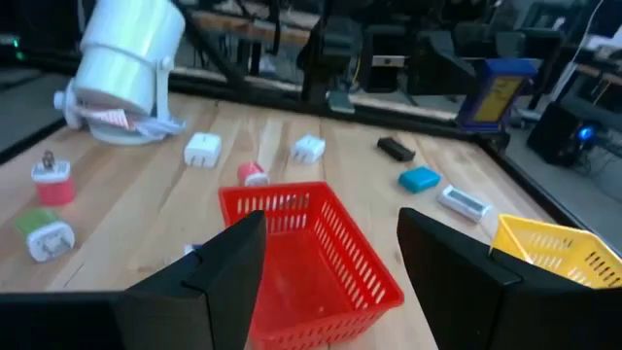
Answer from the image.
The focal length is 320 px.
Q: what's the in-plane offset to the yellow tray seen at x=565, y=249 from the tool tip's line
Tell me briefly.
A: Move 276 mm right and 149 mm down.
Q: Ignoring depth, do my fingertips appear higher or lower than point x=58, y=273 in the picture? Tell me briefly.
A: In the picture, the fingertips appear higher than point x=58, y=273.
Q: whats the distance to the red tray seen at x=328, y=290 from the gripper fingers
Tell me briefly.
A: Looks like 199 mm.
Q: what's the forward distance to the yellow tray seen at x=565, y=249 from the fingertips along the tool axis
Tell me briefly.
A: 204 mm ahead.
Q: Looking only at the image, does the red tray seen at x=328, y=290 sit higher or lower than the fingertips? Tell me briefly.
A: In the image, the red tray seen at x=328, y=290 appears lower than the fingertips.
